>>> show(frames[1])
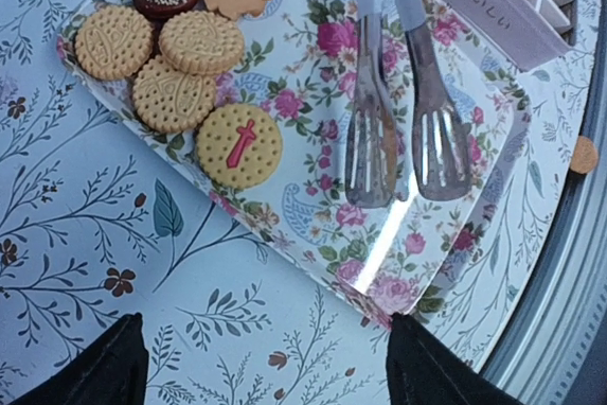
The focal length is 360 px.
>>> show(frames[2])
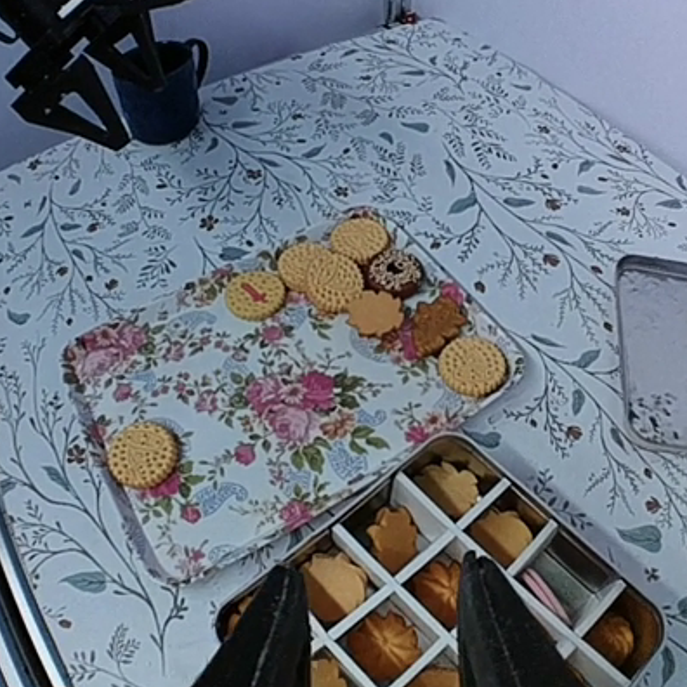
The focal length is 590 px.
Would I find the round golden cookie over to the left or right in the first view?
left
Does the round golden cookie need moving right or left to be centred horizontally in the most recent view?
right
